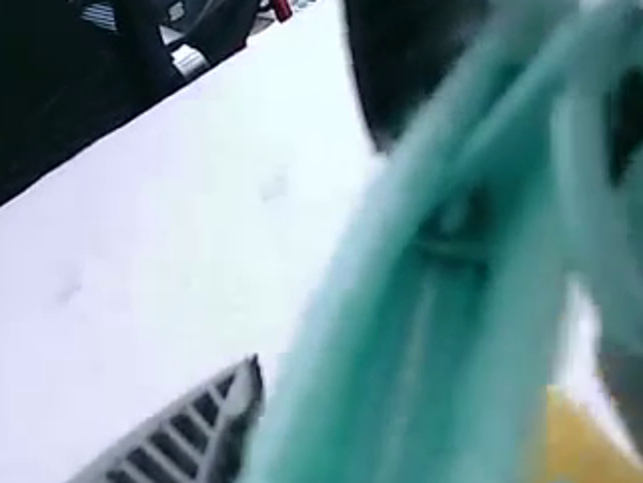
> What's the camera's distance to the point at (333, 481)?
0.094 metres.
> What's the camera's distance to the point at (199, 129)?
0.502 metres.
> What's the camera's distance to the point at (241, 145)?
0.475 metres.
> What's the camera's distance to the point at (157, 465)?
0.105 metres.
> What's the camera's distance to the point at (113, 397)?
0.356 metres.
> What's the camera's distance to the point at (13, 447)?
0.354 metres.
